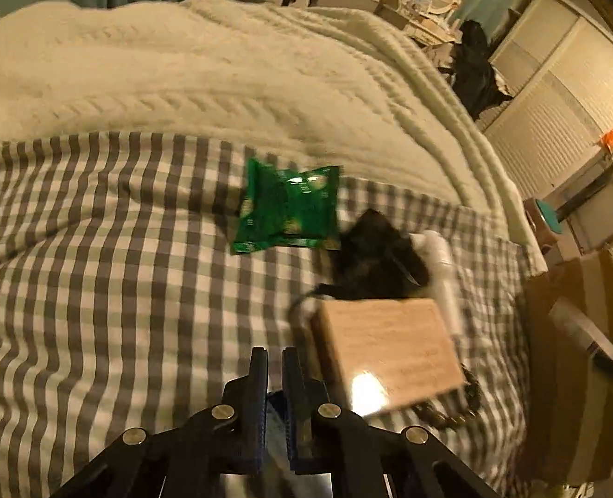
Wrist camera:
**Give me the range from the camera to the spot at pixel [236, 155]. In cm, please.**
The spot at pixel [236, 155] sits about 21.1 cm away.

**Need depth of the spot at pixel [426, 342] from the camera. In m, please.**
About 0.182 m from the camera.

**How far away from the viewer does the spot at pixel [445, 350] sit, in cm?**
The depth is 18.4 cm.

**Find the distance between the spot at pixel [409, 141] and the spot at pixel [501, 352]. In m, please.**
Just about 0.266 m.

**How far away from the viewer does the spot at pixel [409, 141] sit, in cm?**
31.5 cm, roughly.

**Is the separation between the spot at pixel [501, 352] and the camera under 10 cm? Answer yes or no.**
no

